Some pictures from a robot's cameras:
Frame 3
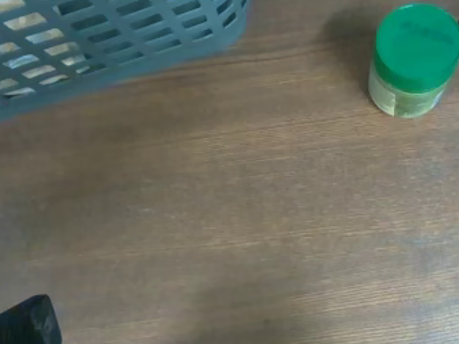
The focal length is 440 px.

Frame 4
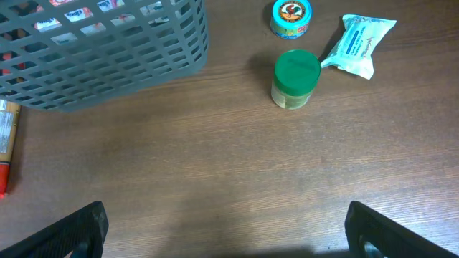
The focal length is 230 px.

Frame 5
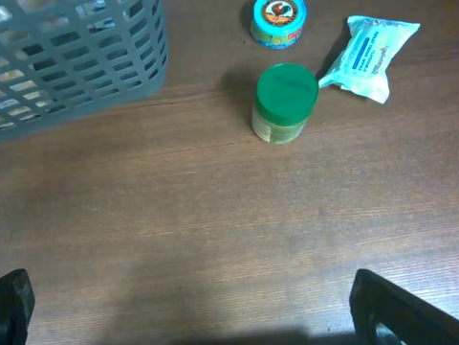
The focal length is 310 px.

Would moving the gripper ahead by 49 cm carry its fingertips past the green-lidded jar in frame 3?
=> yes
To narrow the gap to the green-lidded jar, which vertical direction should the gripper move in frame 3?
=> up
